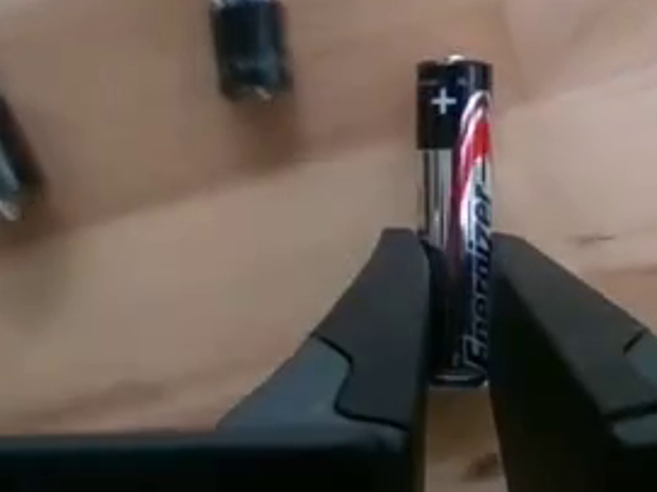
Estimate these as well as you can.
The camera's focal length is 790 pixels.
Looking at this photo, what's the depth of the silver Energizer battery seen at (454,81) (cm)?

9.8cm

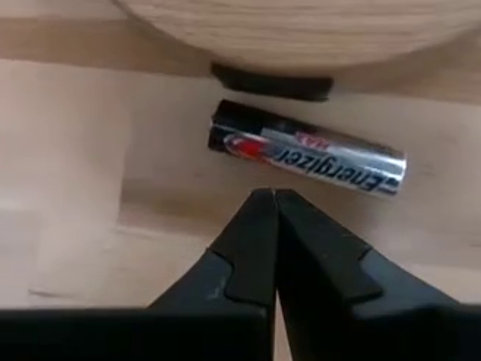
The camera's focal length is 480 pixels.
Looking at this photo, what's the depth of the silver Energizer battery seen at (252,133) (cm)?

12.5cm

